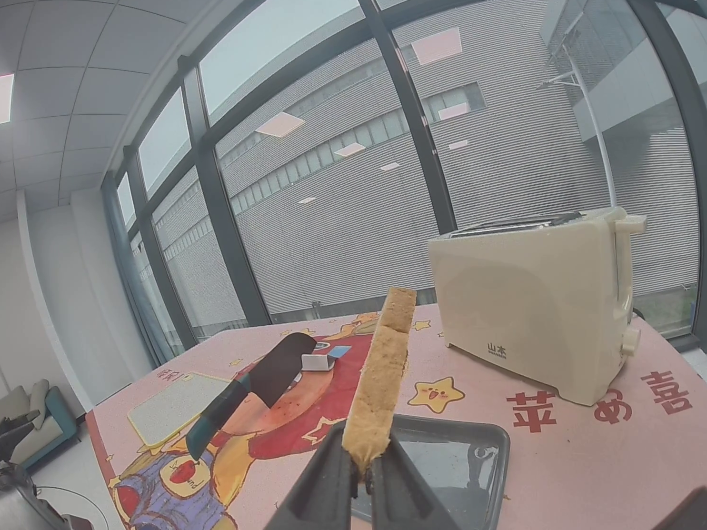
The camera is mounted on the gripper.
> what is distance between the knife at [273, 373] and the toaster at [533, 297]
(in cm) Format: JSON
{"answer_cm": 34.4}
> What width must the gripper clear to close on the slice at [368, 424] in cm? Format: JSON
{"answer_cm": 1.4}
